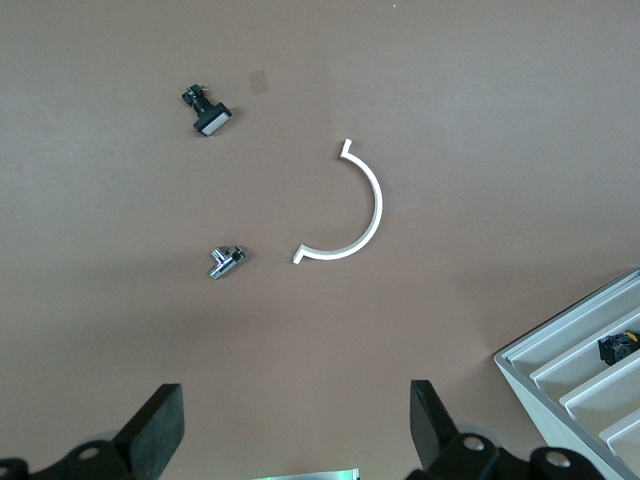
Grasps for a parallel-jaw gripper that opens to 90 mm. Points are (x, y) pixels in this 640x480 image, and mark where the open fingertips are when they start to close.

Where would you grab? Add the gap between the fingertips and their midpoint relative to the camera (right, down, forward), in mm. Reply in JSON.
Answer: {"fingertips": [[211, 243], [236, 273]], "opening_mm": 57, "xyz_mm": [-148, 22, 581]}

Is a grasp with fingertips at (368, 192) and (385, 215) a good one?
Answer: No

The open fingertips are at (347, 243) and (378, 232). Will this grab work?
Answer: No

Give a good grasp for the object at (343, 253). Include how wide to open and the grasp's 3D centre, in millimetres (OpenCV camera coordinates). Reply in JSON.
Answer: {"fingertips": [[362, 220], [381, 229]], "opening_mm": 32, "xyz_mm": [73, -29, 581]}

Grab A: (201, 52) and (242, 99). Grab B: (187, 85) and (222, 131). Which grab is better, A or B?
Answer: B

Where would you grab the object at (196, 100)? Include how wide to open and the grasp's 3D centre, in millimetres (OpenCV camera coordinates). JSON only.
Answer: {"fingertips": [[186, 127], [221, 94]], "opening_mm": 67, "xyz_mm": [-166, -186, 539]}

